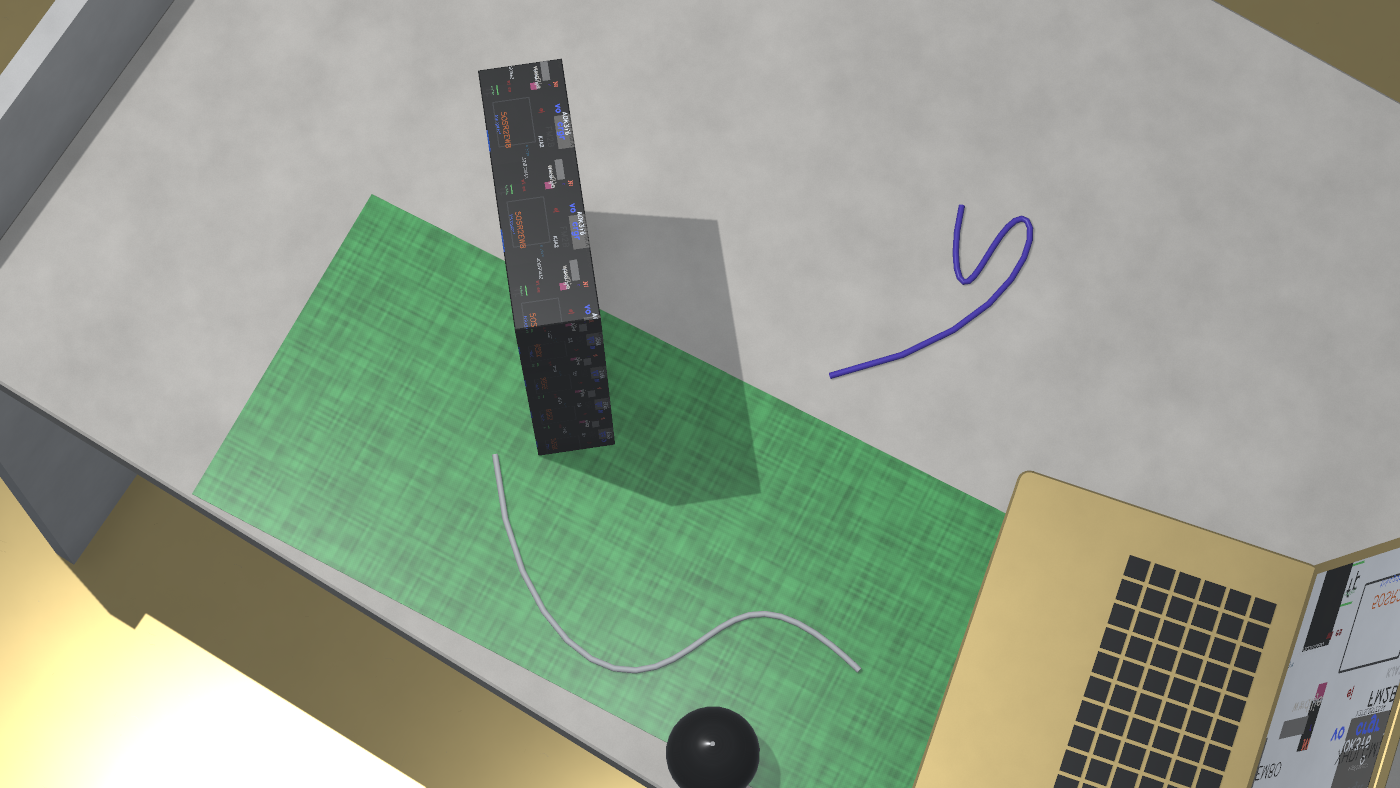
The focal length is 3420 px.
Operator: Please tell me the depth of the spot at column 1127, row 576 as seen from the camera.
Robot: Depth: 2.48m.
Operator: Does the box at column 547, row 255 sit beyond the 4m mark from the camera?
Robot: No.
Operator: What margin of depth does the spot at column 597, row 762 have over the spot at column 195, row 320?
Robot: 0.53m farther.
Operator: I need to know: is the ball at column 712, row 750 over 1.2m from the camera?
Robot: Yes.
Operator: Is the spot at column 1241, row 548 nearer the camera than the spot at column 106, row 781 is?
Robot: Yes.
